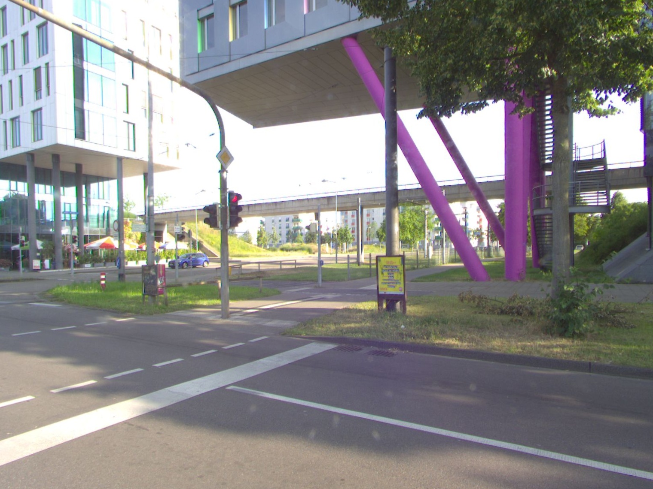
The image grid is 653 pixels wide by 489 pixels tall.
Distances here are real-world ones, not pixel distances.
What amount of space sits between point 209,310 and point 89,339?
3963mm

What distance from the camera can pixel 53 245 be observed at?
3931 centimetres

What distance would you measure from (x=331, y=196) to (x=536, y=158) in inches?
957

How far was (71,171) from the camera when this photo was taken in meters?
48.6

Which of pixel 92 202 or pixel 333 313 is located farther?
pixel 92 202

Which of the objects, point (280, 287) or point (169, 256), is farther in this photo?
point (169, 256)

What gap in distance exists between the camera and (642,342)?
23.0ft

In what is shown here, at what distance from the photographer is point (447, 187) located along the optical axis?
40461mm

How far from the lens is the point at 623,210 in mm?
52355

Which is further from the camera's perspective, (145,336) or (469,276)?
(469,276)

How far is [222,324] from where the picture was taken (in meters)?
9.41

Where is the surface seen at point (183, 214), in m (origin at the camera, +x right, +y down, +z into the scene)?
(-20.16, -4.00, 59.07)

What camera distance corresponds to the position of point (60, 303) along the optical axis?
42.2ft

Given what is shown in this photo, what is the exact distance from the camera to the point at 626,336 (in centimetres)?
751

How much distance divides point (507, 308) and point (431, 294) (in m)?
4.78

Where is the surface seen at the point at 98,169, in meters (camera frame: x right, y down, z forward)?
(-25.98, -8.18, 47.60)

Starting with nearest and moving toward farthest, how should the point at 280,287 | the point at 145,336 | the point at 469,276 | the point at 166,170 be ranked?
the point at 145,336
the point at 280,287
the point at 469,276
the point at 166,170

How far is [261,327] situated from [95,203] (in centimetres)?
4996

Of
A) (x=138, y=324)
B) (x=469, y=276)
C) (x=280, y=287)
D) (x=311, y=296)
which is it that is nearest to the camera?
(x=138, y=324)

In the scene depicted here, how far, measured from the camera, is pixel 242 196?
10128 mm

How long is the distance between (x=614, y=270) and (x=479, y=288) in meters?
9.03

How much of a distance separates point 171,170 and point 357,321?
44.7 metres

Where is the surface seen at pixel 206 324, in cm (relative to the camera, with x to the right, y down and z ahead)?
(-272, 175, 940)
